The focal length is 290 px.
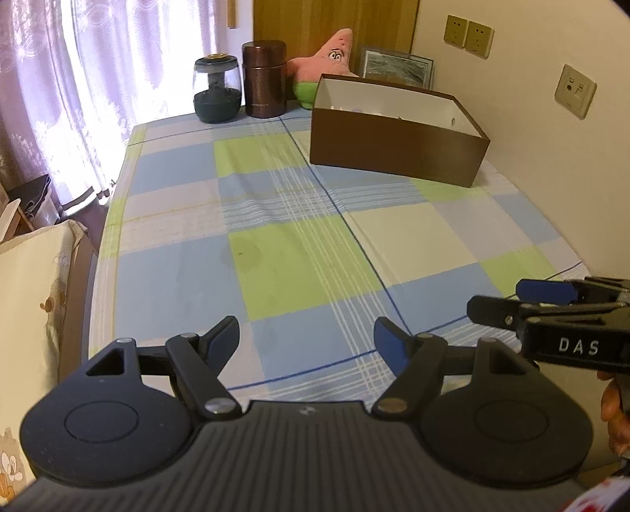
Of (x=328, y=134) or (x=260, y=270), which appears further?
(x=328, y=134)

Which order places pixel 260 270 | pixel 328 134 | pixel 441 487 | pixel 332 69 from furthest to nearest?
pixel 332 69
pixel 328 134
pixel 260 270
pixel 441 487

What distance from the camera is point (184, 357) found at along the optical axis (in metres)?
0.081

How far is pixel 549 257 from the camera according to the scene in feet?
1.374

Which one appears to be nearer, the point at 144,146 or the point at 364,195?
the point at 364,195

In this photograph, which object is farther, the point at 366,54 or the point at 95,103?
the point at 95,103

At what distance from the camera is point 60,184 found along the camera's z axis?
1322 mm

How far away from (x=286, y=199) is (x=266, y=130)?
0.261m

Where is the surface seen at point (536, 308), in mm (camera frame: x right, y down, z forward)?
(134, 34, 131)

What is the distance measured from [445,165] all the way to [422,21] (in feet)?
1.854

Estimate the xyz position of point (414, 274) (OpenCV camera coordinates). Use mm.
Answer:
(147, 32, 385)

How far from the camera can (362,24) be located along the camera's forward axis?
25.33 inches

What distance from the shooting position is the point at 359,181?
517 millimetres

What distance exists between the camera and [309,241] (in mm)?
417

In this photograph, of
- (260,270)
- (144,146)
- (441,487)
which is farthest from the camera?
(144,146)

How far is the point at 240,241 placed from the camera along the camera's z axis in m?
0.408

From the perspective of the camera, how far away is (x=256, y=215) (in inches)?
17.50

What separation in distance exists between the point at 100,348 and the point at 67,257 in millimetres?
697

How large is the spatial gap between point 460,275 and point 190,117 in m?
0.715

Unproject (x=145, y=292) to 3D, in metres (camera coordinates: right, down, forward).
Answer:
(-0.211, 0.054, 0.338)

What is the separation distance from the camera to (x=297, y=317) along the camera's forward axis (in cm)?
33.5

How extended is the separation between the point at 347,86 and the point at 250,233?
0.464m

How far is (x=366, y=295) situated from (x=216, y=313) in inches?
7.26
